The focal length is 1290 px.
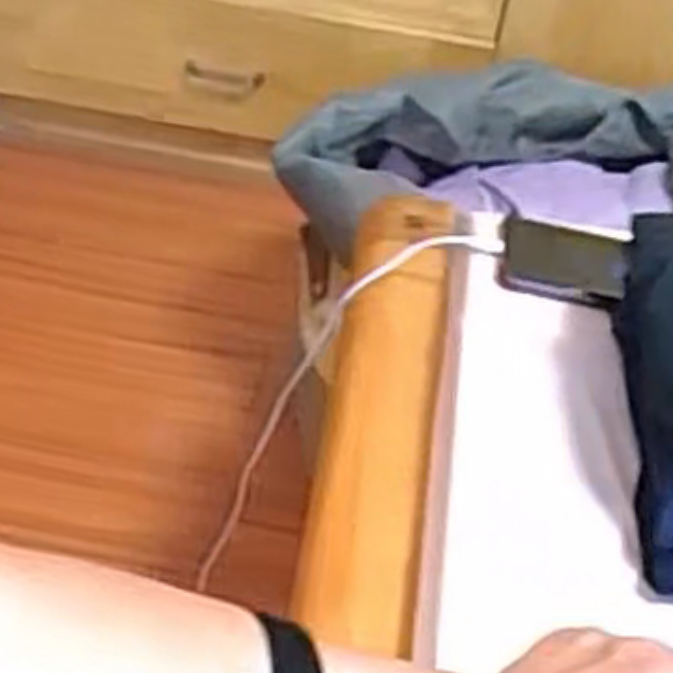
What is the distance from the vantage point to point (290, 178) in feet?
3.992

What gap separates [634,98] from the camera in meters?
1.412

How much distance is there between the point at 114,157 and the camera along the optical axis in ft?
5.744

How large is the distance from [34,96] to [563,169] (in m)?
0.749

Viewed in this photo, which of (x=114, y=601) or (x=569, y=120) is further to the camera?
(x=569, y=120)

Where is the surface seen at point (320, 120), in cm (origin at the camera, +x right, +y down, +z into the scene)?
(-1.6, -21.6, 128.2)

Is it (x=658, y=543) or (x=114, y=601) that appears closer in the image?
(x=114, y=601)

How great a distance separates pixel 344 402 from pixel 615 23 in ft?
2.827

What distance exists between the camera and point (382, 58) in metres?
1.655

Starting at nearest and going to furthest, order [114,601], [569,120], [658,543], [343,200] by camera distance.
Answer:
[114,601], [658,543], [343,200], [569,120]

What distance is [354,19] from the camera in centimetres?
161.0

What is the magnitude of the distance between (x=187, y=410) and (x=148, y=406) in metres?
0.044

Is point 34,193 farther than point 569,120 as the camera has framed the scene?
Yes

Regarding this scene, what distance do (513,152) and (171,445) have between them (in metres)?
0.502

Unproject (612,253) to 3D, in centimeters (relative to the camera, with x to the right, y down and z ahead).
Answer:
(17.3, -5.3, 82.3)

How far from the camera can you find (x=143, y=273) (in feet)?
5.349

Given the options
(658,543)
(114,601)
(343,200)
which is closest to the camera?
(114,601)

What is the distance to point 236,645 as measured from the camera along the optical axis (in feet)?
1.471

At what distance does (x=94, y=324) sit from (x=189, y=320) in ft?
0.382

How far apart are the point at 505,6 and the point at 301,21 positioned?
25.5 cm

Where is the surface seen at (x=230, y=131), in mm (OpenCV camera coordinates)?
(-145, -281, 1752)

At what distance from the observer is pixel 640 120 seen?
4.675ft

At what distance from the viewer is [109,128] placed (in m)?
1.772
